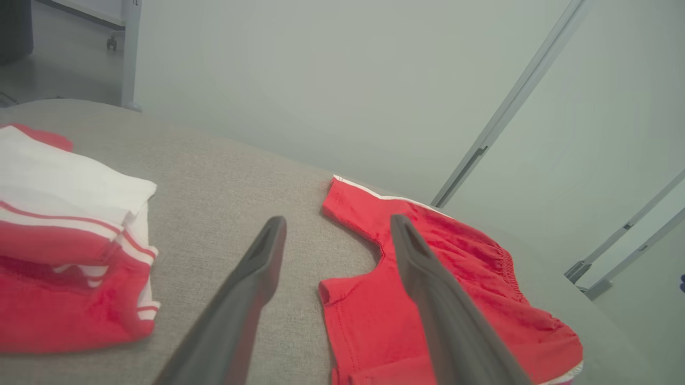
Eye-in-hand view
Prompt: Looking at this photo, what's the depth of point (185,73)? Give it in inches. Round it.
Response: 25in

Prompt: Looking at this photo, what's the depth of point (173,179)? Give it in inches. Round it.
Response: 11in

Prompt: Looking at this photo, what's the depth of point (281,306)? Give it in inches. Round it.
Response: 9in

